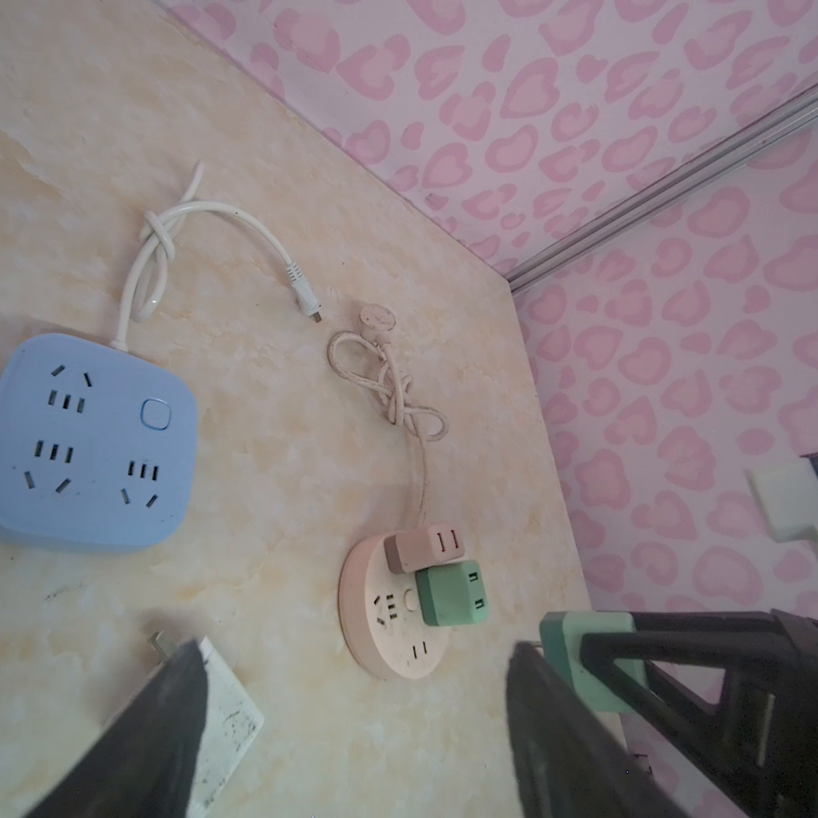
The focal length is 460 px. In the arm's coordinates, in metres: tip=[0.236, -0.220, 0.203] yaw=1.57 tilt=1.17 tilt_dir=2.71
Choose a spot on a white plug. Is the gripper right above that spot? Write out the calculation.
White plug: at (225, 714)
Going straight down, the gripper lands at: (65, 679)
Gap right in the image ≈ 0.069 m
Gap up in the image ≈ -0.015 m
Image right, in the arm's axes = (cos(yaw), sin(yaw)) = (cos(1.57), sin(1.57)) = (0.001, 1.000)
Image up, in the arm's axes = (-sin(yaw), cos(yaw)) = (-1.000, 0.001)
Move = gap right · image right + gap up · image up = 0.069 · (0.001, 1.000) + (-0.015) · (-1.000, 0.001) = (0.015, 0.069) m
Target = tip + move = (0.236, -0.220) + (0.015, 0.069) = (0.251, -0.151) m
Length of the move = √(0.015² + 0.069²) = 0.071 m
Lined up (within 0.02 m)? 0.071 ≥ 0.02, so no
